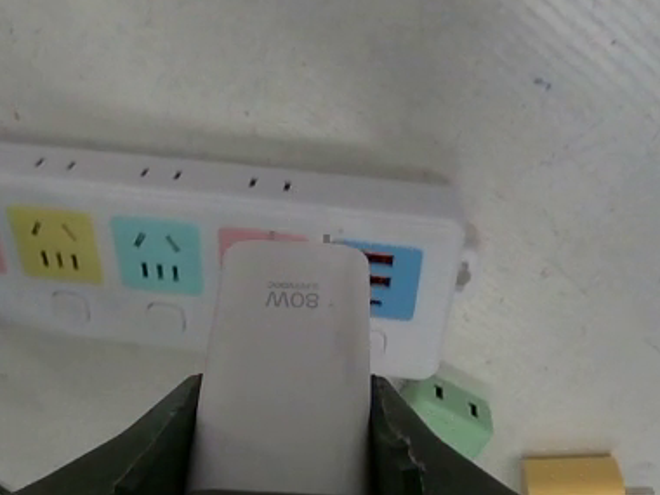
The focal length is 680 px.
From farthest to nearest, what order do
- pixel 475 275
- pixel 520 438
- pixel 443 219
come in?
pixel 520 438
pixel 475 275
pixel 443 219

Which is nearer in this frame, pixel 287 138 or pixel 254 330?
pixel 254 330

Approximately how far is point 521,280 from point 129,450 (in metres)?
0.226

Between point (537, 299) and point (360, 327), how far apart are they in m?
0.187

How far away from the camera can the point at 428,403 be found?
0.956 ft

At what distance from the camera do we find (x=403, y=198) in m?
0.262

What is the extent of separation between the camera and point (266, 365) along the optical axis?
0.120 metres

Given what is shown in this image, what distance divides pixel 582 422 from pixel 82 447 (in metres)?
0.259

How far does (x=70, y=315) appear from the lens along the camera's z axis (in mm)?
289

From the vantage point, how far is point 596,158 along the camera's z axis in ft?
0.885

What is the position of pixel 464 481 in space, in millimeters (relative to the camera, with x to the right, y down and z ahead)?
(17, 30, 86)

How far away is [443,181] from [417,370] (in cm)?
7.8

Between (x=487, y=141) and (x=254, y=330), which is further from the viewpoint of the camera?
(x=487, y=141)

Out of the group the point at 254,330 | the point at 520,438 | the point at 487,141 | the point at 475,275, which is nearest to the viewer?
the point at 254,330

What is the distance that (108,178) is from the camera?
26.3 centimetres

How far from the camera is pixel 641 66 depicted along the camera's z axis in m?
0.256

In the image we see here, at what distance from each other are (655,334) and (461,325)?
83mm

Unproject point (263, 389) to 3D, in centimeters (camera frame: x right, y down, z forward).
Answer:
(-1.2, 2.5, 11.7)

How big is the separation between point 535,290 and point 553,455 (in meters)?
0.088

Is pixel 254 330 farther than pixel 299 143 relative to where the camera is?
No

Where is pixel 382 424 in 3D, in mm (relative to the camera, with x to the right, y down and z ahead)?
(9, 29, 111)

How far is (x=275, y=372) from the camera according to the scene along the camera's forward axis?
0.391ft

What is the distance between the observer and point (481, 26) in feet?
0.850
